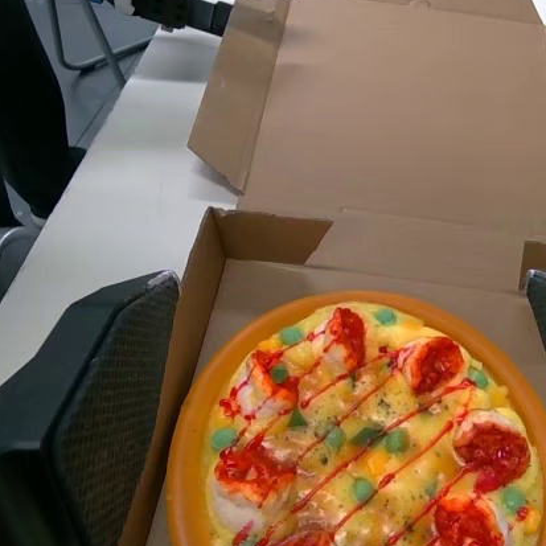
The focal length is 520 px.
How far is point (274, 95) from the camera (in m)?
0.386
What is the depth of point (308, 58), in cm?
41.5
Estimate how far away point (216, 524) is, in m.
0.203
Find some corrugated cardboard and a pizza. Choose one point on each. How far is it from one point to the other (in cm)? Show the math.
Corrugated cardboard: at (413, 90), depth ~ 39.7 cm
Pizza: at (360, 434), depth ~ 22.7 cm
Gap across the image ~ 20.7 cm
Depth gap = 39.7 - 22.7 = 17.0 cm
Straight-line distance = sqrt(gap across the image**2 + depth gap**2) = sqrt(20.7**2 + 17.0**2) = 26.8 cm
